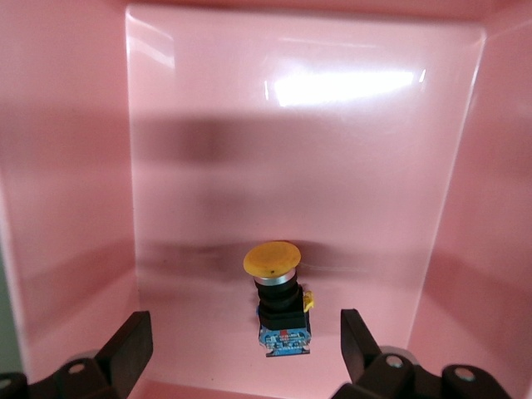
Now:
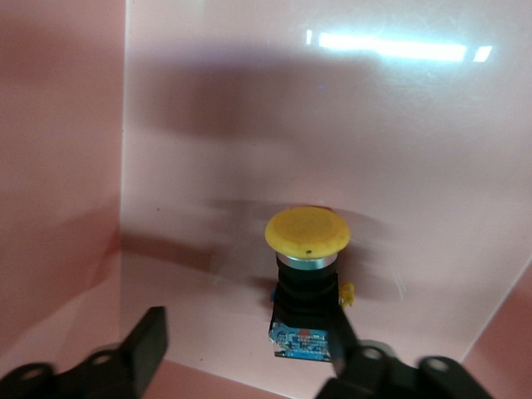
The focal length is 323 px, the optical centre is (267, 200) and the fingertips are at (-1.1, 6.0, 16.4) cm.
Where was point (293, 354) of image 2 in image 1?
[279, 352]
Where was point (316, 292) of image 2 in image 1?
[285, 300]
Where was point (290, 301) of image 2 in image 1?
[269, 310]
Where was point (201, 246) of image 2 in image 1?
[199, 284]
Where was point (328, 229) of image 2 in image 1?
[284, 254]
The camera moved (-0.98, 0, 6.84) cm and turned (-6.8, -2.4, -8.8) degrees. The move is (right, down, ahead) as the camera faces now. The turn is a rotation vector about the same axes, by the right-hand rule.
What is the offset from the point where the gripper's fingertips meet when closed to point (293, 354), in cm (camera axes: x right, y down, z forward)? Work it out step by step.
Match in image 1: (279, 352)
Lens distortion: small
With the camera's turn undone = (279, 352) rotated by (6.8, 2.4, 8.8) degrees = (272, 309)
Parallax in y = 309 - 354 = -45 px
Pixels from centre = 309 - 200 = 109 px
Depth = (focal length * move down - pixels from centre * move ahead) / parallax = (323 * 0 - 109 * 6.84) / (-45) = (0 - 745.56) / (-45) = -745.56 / (-45) = 16.6 cm
Right of the camera = (x - centre x) * depth / focal length = (293 - 267) * 16.6 / 323 = 1.3 cm
Down from the camera = (y - centre y) * depth / focal length = (354 - 200) * 16.6 / 323 = 7.9 cm
From the fingertips = (right, down, depth) - fingertips = (1.3, 7.9, 16.6) - (-1.1, 6.0, 16.4) = (2.4, 1.9, 0.2) cm
Would the fingertips close on that exact spot? no
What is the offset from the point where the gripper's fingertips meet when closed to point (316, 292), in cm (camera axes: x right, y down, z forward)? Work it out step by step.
Match in image 1: (285, 300)
Lens distortion: small
With the camera's turn undone = (285, 300) rotated by (6.8, 2.4, 8.8) degrees = (286, 262)
Parallax in x = 286 - 316 = -30 px
Pixels from centre = 286 - 267 = 19 px
Depth = (focal length * move right - pixels from centre * move ahead) / parallax = (323 * (-0.98) - 19 * 6.84) / (-30) = (-316.54 - 129.96) / (-30) = -446.5 / (-30) = 14.9 cm
Right of the camera = (x - centre x) * depth / focal length = (316 - 267) * 14.9 / 323 = 2.3 cm
Down from the camera = (y - centre y) * depth / focal length = (292 - 200) * 14.9 / 323 = 4.2 cm
From the fingertips = (right, down, depth) - fingertips = (2.3, 4.2, 14.9) - (-1.1, 6.0, 16.4) = (3.4, -1.8, -1.5) cm
Would the fingertips close on that exact spot? no
